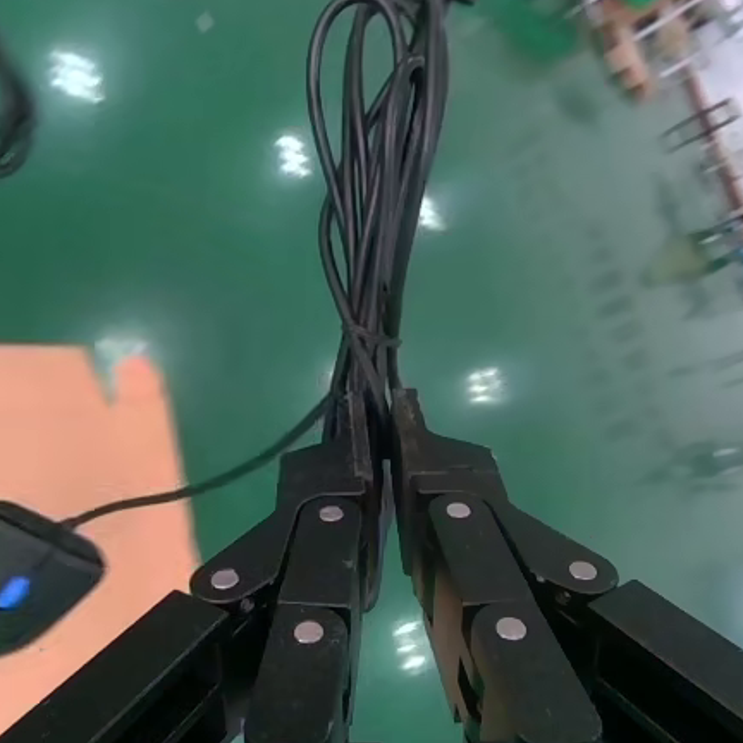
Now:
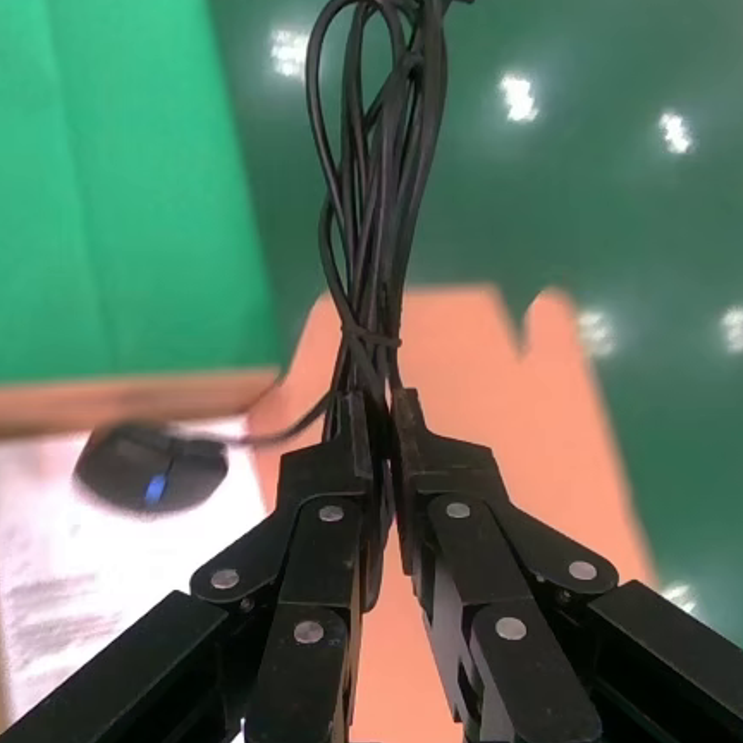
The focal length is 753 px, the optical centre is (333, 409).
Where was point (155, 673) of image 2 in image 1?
on the gripper
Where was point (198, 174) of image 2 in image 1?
out of view
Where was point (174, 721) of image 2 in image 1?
on the gripper
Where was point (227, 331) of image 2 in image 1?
out of view
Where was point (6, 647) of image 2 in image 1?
out of view
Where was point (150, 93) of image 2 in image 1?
out of view
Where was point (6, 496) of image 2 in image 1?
out of view
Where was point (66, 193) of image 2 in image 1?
out of view
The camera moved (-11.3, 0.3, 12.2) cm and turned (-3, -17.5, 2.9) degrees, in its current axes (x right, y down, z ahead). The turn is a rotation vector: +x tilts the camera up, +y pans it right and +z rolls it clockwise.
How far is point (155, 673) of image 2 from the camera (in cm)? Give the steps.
In image 1: it moves with the camera, so can't triangulate
Estimated depth ~ 8.6 cm
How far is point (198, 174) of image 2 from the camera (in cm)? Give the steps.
In image 1: out of view, so can't triangulate
Estimated depth ~ 49.3 cm
